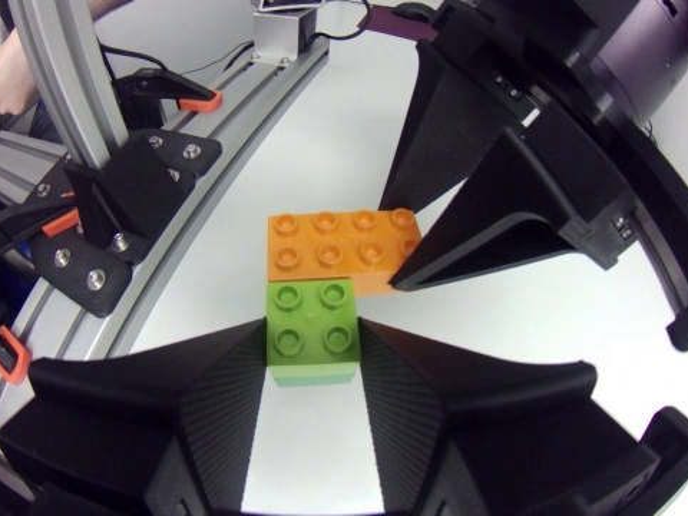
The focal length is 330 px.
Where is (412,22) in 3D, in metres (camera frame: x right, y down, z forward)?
(0.169, -0.538, 0.599)

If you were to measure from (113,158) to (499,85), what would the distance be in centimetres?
19.2

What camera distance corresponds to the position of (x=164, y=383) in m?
0.04

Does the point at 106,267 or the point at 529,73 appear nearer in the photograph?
the point at 529,73

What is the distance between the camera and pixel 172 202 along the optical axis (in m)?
0.19

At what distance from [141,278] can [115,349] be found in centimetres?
5.1

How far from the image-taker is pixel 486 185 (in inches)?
3.09

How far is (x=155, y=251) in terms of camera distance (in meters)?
0.19

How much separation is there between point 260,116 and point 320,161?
71 millimetres

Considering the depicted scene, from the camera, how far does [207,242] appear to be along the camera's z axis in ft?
0.77

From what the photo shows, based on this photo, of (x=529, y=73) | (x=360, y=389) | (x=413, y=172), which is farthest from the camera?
(x=360, y=389)

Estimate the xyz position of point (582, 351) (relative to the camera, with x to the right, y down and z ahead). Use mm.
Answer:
(212, 85, 223)

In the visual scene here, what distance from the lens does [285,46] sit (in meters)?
0.32

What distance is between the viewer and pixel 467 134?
0.12 m

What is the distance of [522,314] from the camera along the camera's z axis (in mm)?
236

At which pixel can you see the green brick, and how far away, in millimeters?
(313,330), 114 millimeters

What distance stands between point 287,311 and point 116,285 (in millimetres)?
121

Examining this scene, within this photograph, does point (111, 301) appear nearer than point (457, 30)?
No
